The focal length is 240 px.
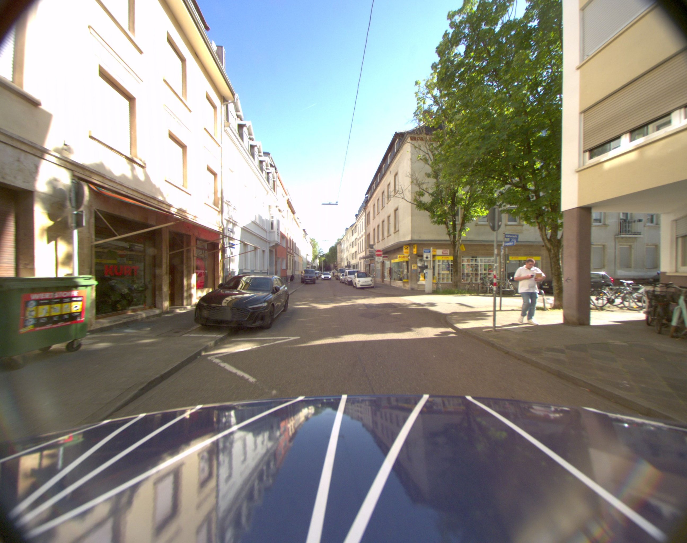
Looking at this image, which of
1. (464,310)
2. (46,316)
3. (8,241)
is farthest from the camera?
(464,310)

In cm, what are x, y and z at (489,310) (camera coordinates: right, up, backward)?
(614, -154, -1024)

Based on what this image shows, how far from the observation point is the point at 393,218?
23179 mm

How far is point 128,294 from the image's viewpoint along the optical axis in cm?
721

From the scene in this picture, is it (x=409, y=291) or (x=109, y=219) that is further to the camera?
(x=409, y=291)

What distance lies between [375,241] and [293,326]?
26734 millimetres

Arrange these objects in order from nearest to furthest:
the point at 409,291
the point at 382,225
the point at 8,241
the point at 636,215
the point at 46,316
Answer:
1. the point at 46,316
2. the point at 8,241
3. the point at 636,215
4. the point at 409,291
5. the point at 382,225

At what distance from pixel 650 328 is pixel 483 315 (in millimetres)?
3838

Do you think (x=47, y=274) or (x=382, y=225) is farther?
(x=382, y=225)

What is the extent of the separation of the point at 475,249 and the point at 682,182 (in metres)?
14.9

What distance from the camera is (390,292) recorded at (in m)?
18.0

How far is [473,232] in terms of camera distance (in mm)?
18733

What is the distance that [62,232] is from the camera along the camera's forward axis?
4.80 meters

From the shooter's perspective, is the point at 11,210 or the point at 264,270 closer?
the point at 11,210

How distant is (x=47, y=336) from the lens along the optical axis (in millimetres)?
3831

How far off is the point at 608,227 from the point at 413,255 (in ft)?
54.0

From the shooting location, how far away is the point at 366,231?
1536 inches

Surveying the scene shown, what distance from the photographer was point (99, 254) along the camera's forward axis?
620 centimetres

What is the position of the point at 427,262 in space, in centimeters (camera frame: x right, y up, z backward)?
(678, 94, -1977)

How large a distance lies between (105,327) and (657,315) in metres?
13.0

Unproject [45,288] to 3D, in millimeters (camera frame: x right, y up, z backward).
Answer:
(-4729, -226, -3811)

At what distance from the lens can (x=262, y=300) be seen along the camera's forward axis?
21.9ft

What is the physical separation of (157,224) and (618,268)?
3085 centimetres
